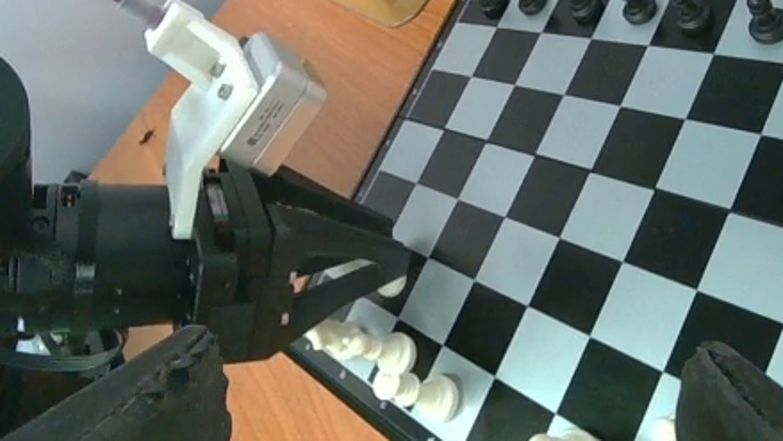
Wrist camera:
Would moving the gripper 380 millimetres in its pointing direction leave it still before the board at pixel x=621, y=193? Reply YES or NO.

NO.

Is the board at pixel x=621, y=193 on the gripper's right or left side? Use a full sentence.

Relative to the end effector, the board at pixel x=621, y=193 falls on the right.

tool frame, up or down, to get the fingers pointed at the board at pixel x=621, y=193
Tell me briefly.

Move down.

